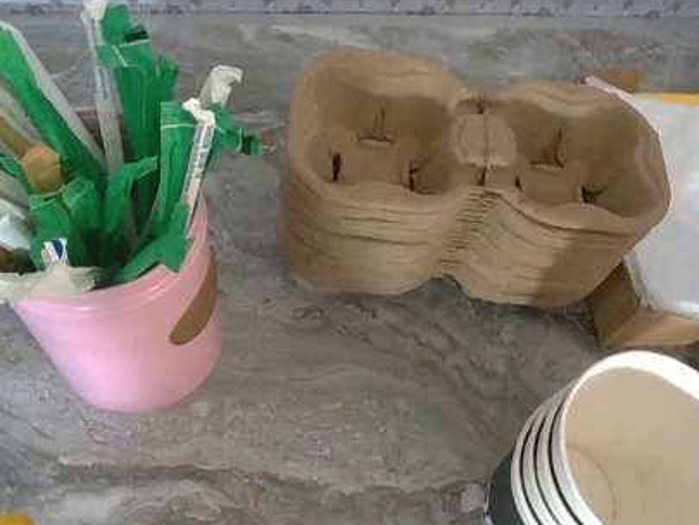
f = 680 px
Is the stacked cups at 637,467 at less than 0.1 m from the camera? no
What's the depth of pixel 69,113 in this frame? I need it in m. 0.324
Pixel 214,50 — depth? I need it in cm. 57.5
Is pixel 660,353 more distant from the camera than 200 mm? yes
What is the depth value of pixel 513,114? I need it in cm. 40.1
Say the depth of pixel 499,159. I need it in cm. 36.8
